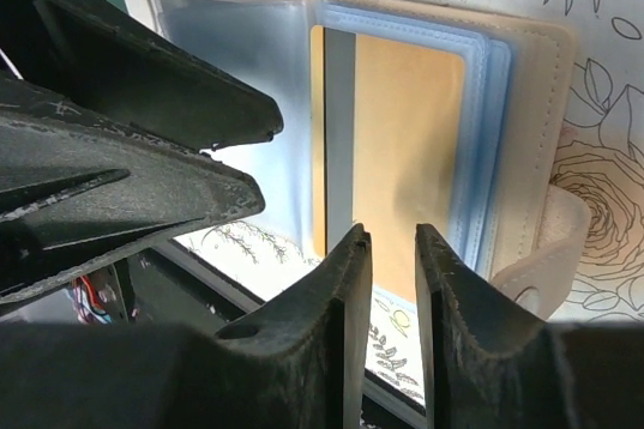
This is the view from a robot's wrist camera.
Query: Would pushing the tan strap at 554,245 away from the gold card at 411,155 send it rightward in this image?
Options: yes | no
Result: yes
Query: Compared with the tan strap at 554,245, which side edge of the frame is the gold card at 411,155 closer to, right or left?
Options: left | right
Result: left
